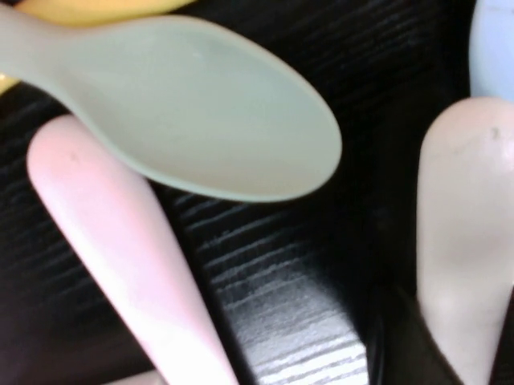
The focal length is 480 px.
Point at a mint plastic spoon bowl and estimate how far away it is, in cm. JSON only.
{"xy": [217, 120], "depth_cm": 10.0}
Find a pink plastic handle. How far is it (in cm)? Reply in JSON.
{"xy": [120, 249], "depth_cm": 10.6}
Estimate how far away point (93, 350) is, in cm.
12.3
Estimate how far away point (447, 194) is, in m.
0.093
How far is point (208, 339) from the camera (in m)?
0.113
